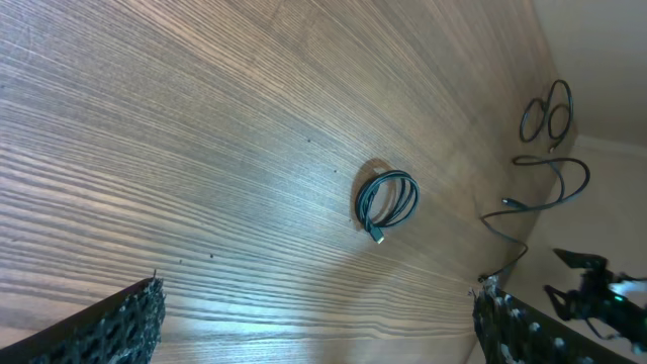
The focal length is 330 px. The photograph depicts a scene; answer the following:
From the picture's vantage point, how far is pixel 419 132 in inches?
18.96

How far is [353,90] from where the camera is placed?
0.381m

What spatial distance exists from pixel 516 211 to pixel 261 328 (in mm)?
696

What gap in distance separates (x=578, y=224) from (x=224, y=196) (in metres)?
0.960

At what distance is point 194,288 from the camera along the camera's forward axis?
33.4 centimetres

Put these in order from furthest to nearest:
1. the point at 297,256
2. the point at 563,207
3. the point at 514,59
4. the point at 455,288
the point at 563,207 > the point at 455,288 > the point at 514,59 > the point at 297,256

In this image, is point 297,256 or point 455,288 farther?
point 455,288

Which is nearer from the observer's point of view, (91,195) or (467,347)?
(91,195)

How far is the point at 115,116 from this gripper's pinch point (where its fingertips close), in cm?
23.6

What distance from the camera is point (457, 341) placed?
0.838 meters

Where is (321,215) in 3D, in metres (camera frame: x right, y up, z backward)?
(-0.003, -0.041, -0.412)

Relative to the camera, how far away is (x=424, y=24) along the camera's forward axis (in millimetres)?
419

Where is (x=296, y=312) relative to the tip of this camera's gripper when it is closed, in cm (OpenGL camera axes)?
(-3.6, -14.0, -34.4)

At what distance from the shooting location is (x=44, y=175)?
23.3cm

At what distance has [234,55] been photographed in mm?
288

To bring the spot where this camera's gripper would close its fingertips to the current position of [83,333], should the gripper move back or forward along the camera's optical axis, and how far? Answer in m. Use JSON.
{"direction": "back", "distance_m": 0.032}

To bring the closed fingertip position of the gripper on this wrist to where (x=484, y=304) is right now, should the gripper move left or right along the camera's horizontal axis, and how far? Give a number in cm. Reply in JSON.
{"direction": "right", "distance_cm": 4.6}

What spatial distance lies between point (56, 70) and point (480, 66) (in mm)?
542

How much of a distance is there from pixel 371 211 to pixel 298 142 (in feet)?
0.557

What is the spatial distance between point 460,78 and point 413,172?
0.162 m

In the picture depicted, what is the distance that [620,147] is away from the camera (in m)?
0.865

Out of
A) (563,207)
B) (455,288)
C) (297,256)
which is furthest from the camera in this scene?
(563,207)

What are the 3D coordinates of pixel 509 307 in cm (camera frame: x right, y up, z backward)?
(4.5, -3.1, -8.0)

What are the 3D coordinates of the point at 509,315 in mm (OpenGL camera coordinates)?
(45, -32, -79)

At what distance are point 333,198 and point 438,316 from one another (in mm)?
473

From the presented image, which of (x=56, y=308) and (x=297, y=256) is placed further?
(x=297, y=256)

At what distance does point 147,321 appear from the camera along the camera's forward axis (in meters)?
0.086
